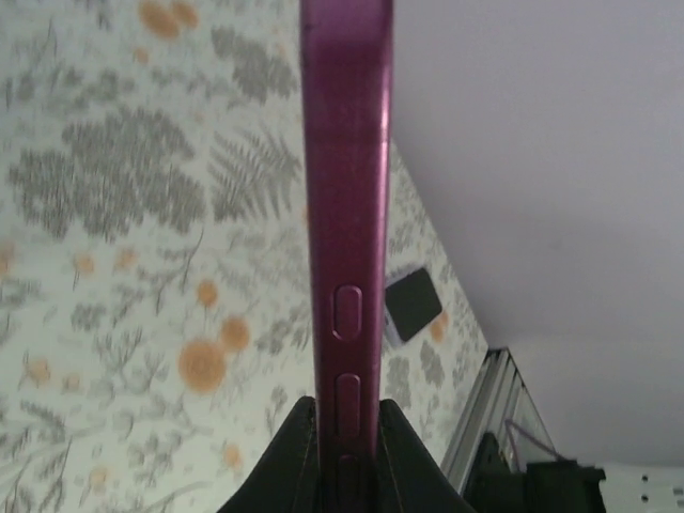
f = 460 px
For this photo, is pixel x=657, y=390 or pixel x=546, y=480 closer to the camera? Looks like pixel x=546, y=480.
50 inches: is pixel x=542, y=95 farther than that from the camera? no
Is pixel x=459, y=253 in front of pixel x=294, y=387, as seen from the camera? no
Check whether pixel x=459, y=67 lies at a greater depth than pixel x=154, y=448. yes
